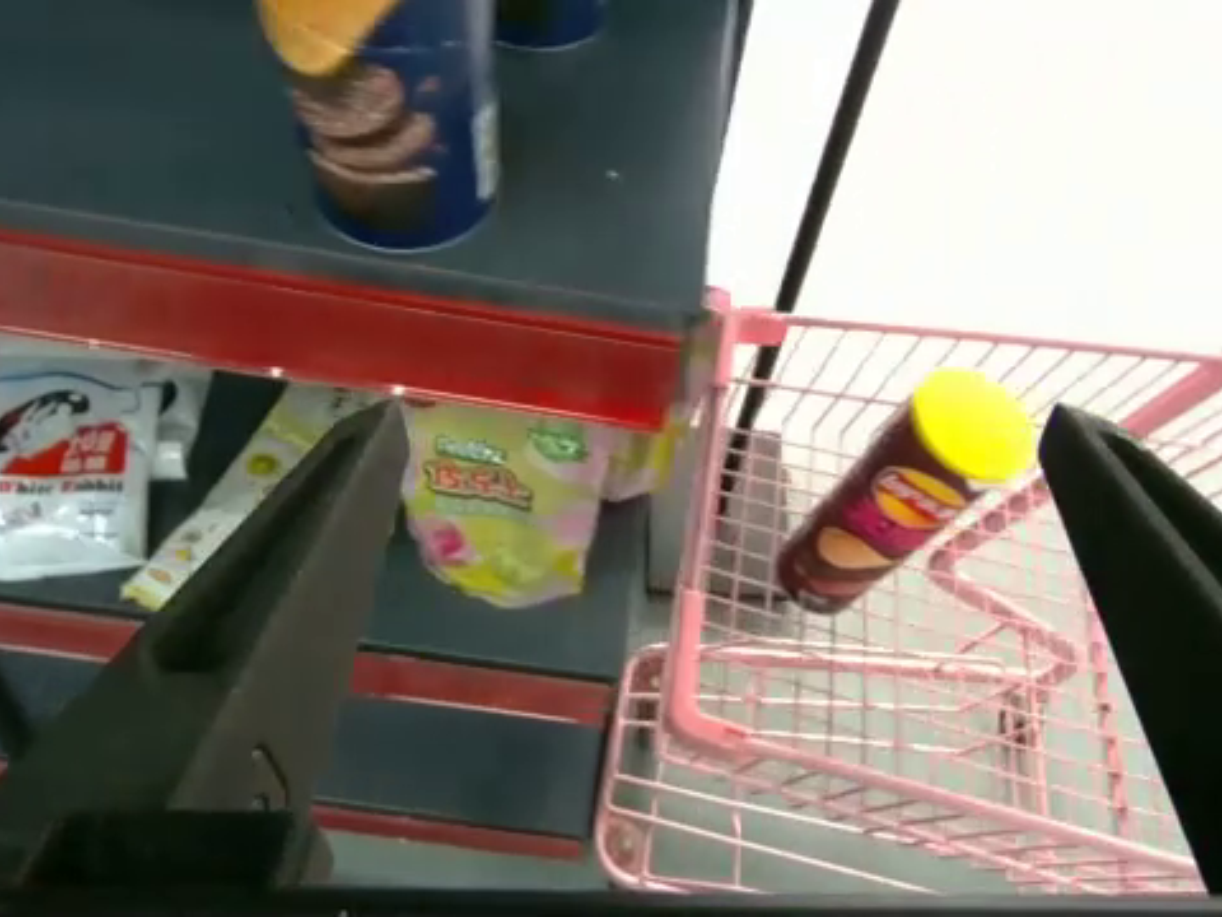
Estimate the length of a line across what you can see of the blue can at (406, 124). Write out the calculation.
Real size ~ 5.8 cm
Opposite edges: (299, 124), (495, 124)
Apparent size = 495 - 299 = 196 px
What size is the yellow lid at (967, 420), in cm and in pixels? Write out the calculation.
Real size ~ 6.8 cm
Opposite edges: (926, 379), (1020, 473)
Apparent size = sqrt((1020 - 926)**2 + (473 - 379)**2) = 133 px
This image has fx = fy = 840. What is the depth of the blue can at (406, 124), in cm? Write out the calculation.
Depth = focal length * real size / apparent size = 840 * 5.8 / 196 = 24.9 cm
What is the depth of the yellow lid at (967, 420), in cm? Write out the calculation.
Depth = focal length * real size / apparent size = 840 * 6.8 / 133 = 42.9 cm
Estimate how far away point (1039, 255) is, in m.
1.860
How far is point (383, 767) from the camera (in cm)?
95.3
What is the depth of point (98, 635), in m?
0.637
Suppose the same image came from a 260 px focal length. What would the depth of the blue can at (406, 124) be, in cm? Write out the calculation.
Depth = focal length * real size / apparent size = 260 * 5.8 / 196 = 7.7 cm
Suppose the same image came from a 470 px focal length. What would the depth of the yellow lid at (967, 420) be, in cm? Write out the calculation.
Depth = focal length * real size / apparent size = 470 * 6.8 / 133 = 24.0 cm
